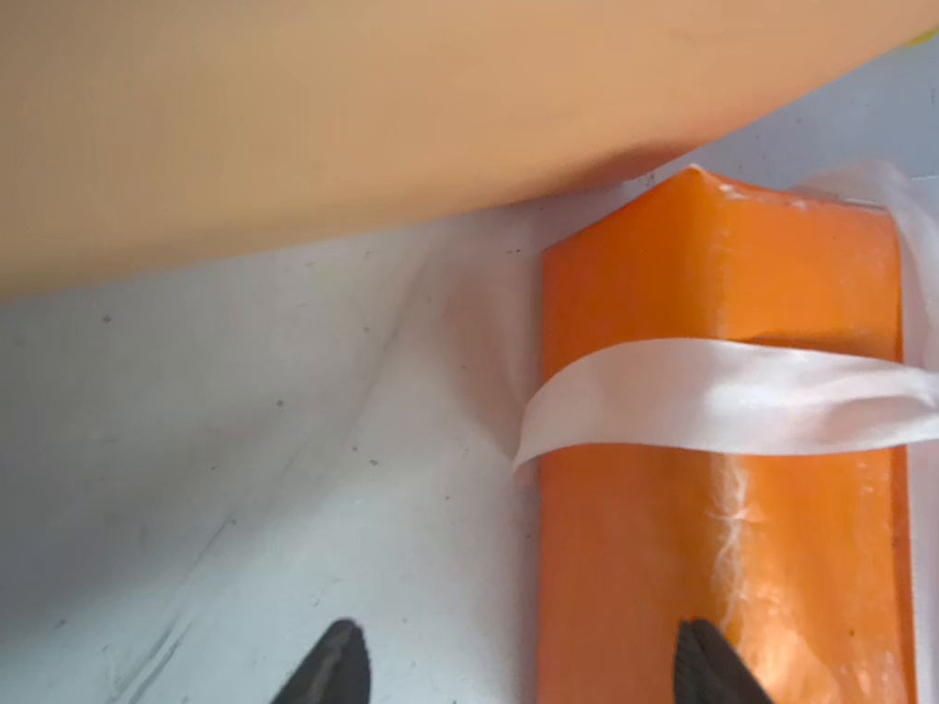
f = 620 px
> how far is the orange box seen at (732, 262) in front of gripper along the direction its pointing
approximately 5.4 centimetres
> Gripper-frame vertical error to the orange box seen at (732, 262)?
up: 3.9 centimetres
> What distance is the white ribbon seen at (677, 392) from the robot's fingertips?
approximately 5.3 centimetres
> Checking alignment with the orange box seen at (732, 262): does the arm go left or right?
right
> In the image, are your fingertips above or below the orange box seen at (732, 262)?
below
